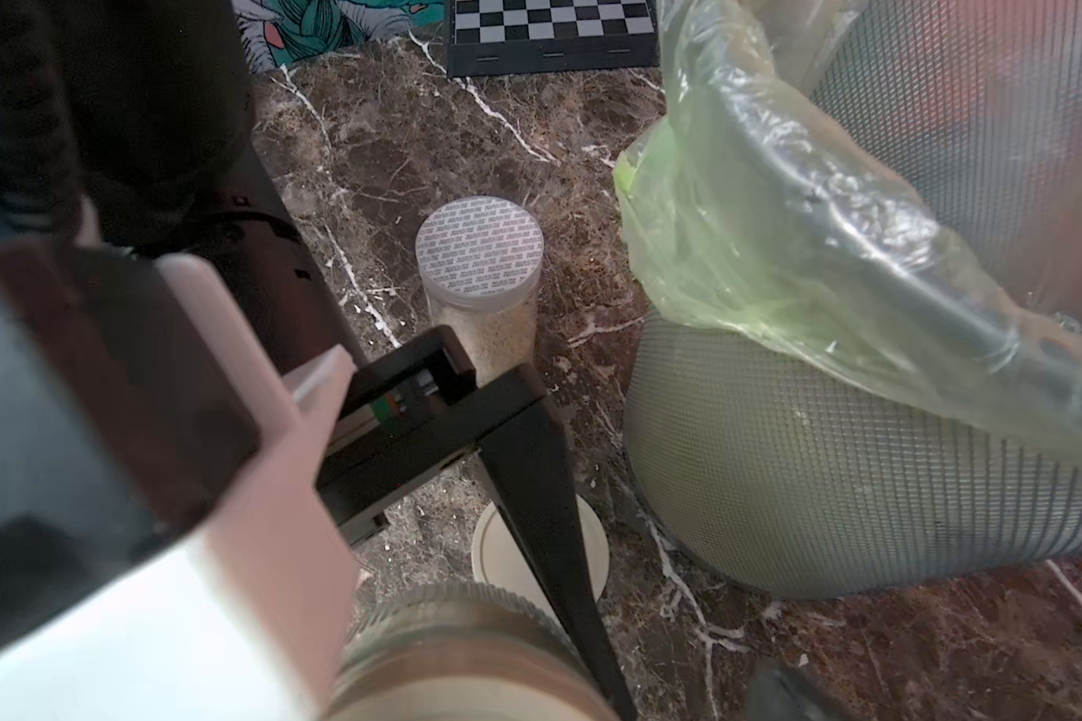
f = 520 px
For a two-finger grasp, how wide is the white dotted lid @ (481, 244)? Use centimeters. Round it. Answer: 8
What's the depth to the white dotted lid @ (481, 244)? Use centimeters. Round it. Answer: 34
